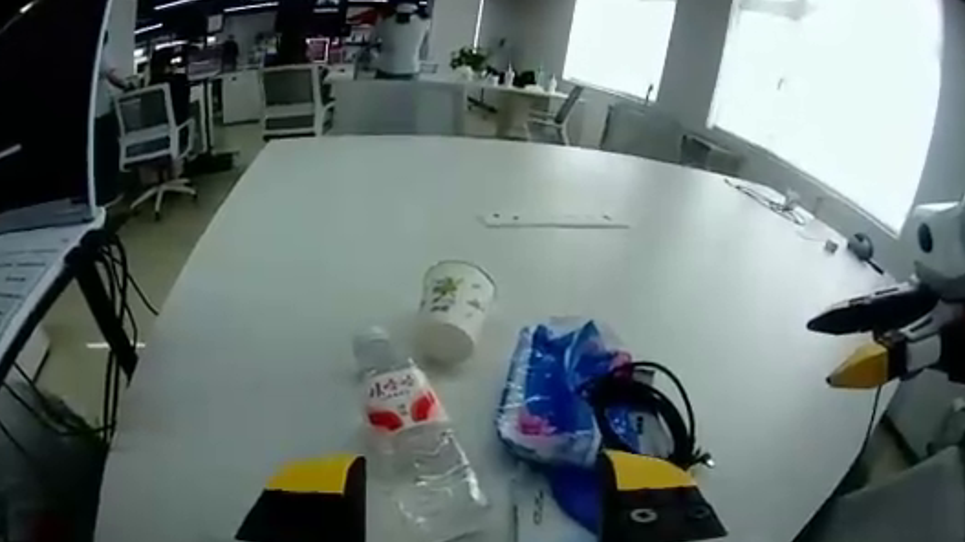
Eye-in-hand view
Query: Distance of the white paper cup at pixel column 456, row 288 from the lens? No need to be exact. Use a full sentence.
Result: The range from the camera to the white paper cup at pixel column 456, row 288 is 14 inches.
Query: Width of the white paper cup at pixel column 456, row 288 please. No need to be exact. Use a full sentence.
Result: The breadth of the white paper cup at pixel column 456, row 288 is about 2 inches.
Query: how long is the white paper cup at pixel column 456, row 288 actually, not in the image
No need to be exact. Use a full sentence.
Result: From one end to the other, the white paper cup at pixel column 456, row 288 is roughly 4 inches.
